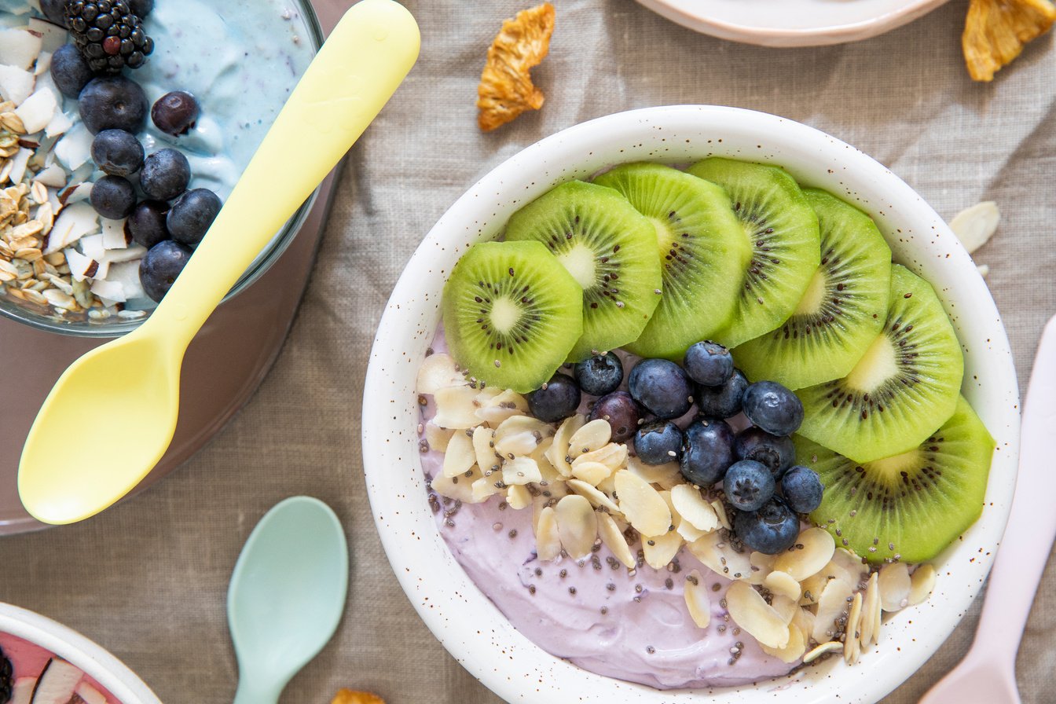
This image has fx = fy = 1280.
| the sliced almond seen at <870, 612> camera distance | 12 inches |
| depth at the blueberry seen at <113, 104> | 12 inches |
